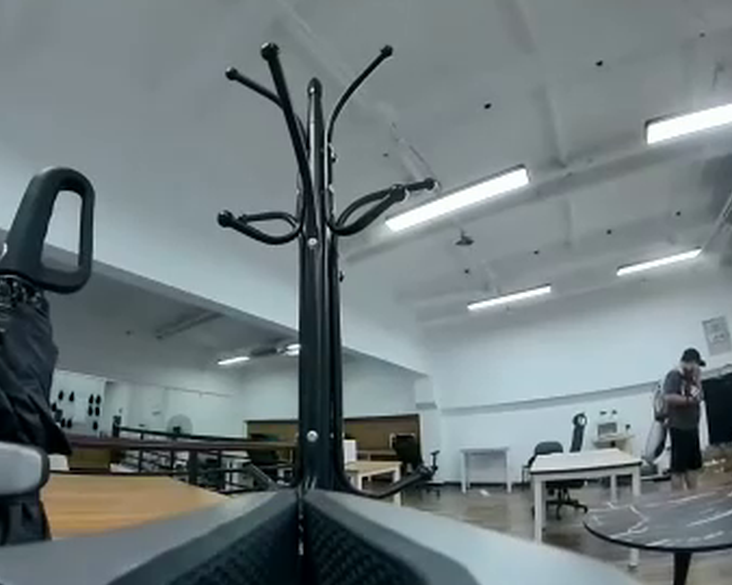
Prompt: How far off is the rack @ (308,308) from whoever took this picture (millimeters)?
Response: 403 millimeters

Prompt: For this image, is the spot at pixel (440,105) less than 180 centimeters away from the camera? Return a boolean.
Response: False

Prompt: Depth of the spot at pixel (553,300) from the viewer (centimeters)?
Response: 610 centimeters

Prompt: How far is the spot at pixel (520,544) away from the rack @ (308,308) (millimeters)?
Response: 358 millimeters

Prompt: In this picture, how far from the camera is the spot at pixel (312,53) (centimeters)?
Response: 232 centimeters

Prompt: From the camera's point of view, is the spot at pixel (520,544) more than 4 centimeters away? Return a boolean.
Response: True

